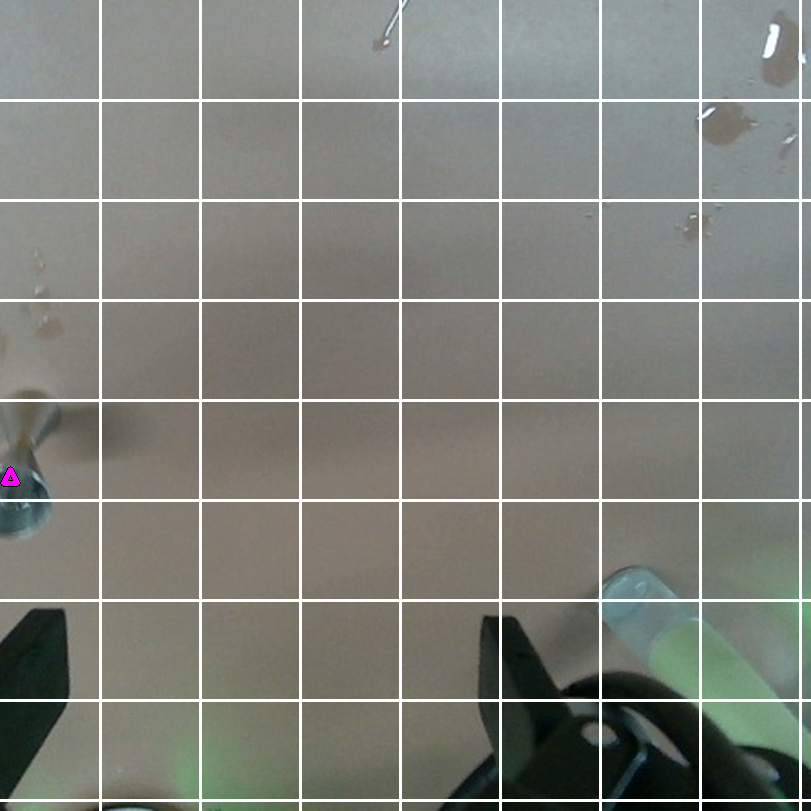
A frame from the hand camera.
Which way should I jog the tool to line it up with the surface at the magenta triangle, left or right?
left
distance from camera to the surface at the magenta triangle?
39.8cm
